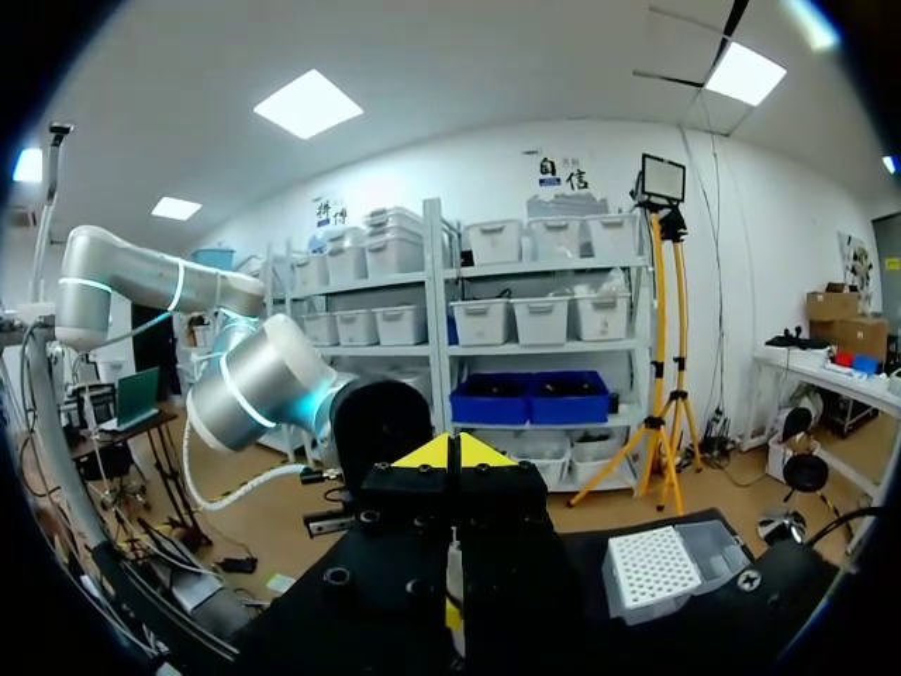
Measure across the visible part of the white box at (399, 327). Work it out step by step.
True span ≈ 22.0 cm
Endpoints: (399, 307), (399, 344)
Apparent span = 344 - 307 = 37 px
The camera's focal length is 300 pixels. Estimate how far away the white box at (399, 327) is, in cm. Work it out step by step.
Distance from the camera = focal length × true span / apparent span = 300 × 22.0 / 37 = 178.4 cm
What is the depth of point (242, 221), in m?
2.859
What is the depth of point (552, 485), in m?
1.455
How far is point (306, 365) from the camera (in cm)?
28.7
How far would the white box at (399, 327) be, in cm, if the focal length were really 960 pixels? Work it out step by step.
Distance from the camera = focal length × true span / apparent span = 960 × 22.0 / 37 = 570.8 cm
